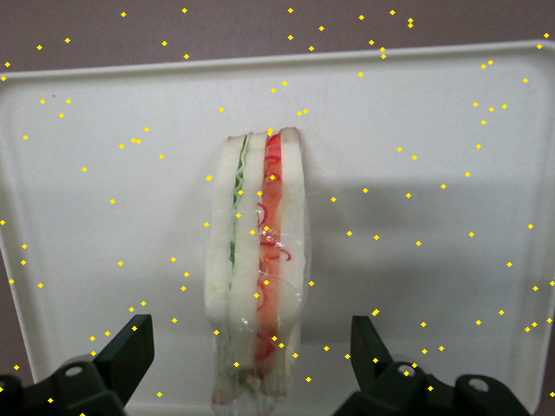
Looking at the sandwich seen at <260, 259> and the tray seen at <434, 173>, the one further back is the tray.
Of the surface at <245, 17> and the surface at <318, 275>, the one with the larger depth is the surface at <318, 275>.
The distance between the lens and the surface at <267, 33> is 20.1 cm.
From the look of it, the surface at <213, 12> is 20.1 cm from the camera.
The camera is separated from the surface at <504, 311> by 22.9 cm.
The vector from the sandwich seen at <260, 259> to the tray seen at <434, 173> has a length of 13.0 cm.
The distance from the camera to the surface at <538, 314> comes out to 22.7 cm.
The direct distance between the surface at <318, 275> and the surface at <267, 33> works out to 15.9 cm.
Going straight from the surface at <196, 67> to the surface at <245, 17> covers 4.2 cm.
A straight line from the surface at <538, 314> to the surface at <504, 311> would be 2.2 cm long.
